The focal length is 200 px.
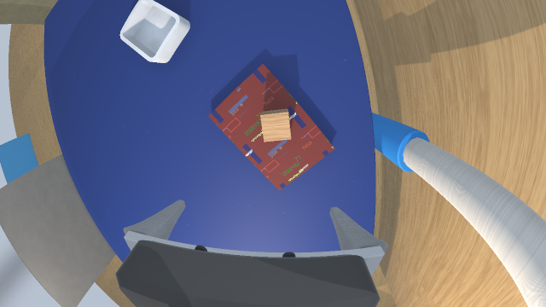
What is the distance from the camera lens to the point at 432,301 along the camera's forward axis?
0.460 metres

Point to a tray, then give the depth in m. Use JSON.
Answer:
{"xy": [153, 31], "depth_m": 0.284}

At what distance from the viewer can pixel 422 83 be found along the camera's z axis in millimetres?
491

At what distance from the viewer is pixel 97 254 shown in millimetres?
766

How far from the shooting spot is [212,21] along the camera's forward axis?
282 millimetres

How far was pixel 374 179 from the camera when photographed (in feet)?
1.202

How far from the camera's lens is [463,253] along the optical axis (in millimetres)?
342

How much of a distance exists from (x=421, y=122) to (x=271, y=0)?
2.083ft

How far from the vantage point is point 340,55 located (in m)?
0.293

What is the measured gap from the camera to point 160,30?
0.931 ft

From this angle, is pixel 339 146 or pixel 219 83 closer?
pixel 219 83

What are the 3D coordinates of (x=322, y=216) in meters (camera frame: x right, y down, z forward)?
(0.109, 0.137, 0.401)

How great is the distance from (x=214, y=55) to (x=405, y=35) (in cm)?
64.1

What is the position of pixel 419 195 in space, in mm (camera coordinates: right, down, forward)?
(611, 176, 642)

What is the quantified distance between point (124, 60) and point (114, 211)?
17.67 inches

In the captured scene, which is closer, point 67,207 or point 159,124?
point 159,124

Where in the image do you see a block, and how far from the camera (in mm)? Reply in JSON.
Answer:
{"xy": [275, 125], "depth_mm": 281}

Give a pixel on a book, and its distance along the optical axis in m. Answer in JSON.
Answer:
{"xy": [249, 133], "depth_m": 0.330}

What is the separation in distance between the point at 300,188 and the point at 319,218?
9.2 centimetres

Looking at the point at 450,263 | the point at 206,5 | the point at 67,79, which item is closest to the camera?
the point at 206,5
